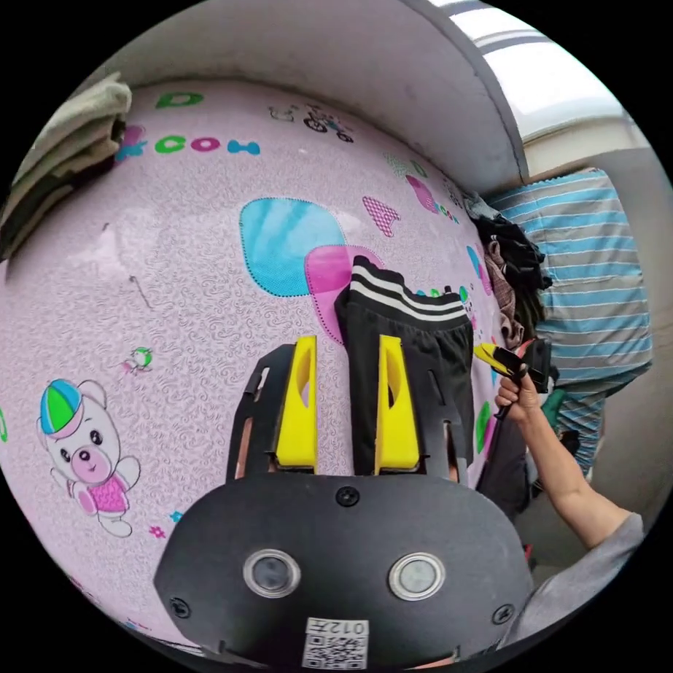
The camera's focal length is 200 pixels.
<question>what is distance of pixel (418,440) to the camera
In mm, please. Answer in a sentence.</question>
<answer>I'd estimate 64 millimeters.</answer>
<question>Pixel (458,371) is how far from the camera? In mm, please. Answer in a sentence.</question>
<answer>It's about 347 millimeters away.</answer>
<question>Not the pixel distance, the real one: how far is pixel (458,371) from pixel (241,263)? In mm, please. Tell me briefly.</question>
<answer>Just about 395 millimeters.</answer>
